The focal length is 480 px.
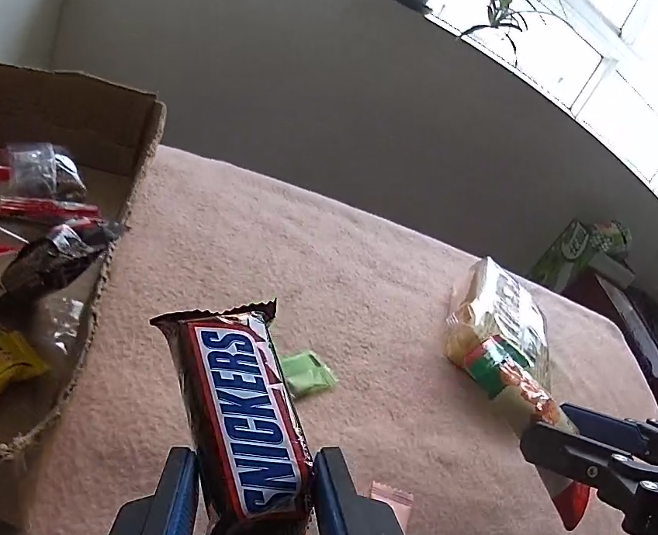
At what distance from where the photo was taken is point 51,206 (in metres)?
0.22

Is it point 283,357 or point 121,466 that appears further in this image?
point 283,357

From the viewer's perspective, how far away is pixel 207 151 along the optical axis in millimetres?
798

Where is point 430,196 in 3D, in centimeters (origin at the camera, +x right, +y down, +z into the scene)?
(20.2, -14.2, 93.2)

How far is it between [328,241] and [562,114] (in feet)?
2.44

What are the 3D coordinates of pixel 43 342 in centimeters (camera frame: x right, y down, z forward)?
(-12.2, 2.9, 17.7)

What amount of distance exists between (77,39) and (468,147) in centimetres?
70.9

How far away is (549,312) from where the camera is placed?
48.5 centimetres

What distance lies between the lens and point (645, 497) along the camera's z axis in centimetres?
12.8

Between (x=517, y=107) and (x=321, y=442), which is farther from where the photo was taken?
(x=517, y=107)

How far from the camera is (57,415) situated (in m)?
0.10

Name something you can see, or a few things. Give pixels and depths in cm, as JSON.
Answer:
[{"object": "cloth", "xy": [342, 257], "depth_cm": 35.3}, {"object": "green carton", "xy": [579, 245], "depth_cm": 97.8}, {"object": "small green packet", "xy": [307, 373], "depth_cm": 24.1}, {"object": "pouch", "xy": [517, 393], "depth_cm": 18.6}]

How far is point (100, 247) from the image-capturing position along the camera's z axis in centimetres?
15.6

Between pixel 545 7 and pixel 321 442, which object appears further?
pixel 545 7

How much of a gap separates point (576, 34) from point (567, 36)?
0.04m

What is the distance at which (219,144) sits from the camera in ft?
2.60

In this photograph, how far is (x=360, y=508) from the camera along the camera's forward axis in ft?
0.28

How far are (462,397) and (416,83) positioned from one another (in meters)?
0.63
